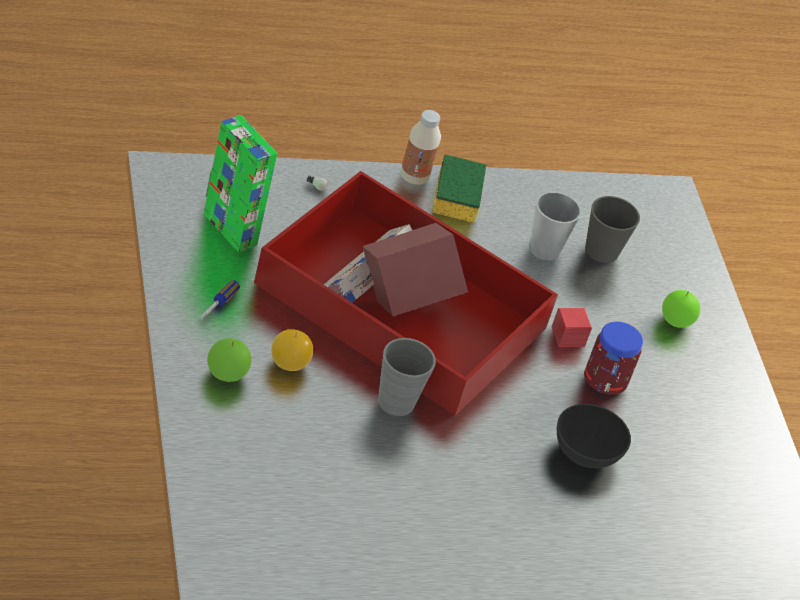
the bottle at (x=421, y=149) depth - 3.50m
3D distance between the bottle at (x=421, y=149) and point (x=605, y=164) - 1.27m
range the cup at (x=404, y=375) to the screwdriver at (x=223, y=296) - 0.33m
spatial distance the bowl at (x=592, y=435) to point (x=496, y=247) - 0.41m
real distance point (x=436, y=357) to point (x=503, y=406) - 0.13m
